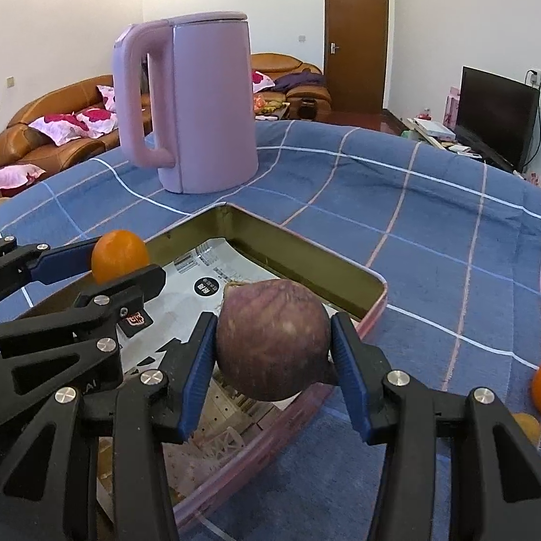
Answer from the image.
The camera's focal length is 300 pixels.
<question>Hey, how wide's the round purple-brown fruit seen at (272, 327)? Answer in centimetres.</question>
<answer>About 4.0 cm</answer>
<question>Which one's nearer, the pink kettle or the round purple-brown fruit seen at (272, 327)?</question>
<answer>The round purple-brown fruit</answer>
